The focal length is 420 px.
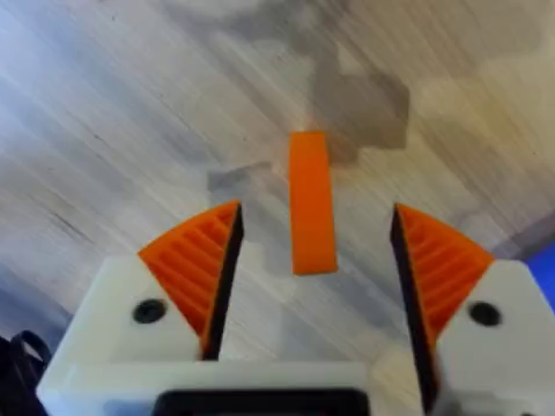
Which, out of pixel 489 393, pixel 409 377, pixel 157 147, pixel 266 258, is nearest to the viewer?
pixel 489 393

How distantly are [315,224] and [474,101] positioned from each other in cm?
12.7

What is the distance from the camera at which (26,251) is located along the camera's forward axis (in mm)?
291

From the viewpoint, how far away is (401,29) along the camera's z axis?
21.9 centimetres

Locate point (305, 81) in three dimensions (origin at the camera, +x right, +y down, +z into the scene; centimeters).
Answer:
(1.6, -7.0, 23.3)

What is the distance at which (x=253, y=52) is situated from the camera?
22.8 cm

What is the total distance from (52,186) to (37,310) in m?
0.10

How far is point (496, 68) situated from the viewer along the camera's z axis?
0.22 metres

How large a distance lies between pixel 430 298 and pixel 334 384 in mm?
63

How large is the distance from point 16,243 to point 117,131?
0.11m

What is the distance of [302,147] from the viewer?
22.4cm

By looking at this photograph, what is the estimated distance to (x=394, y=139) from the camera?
0.803 ft

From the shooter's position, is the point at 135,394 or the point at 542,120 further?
the point at 542,120

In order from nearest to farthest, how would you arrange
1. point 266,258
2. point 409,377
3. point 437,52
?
1. point 437,52
2. point 266,258
3. point 409,377

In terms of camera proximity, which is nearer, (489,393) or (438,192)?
(489,393)

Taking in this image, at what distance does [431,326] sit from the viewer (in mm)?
144

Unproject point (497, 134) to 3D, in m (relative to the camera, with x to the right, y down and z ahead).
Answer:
(0.130, -0.043, 0.240)

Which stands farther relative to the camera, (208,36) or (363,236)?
(363,236)

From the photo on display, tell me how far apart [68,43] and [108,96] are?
0.104 ft

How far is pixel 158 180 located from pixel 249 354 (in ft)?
0.49

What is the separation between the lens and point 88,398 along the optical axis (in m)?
0.12

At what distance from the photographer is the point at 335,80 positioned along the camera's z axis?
232 mm

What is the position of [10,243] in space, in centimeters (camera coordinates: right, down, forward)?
(-17.2, 2.3, 28.9)
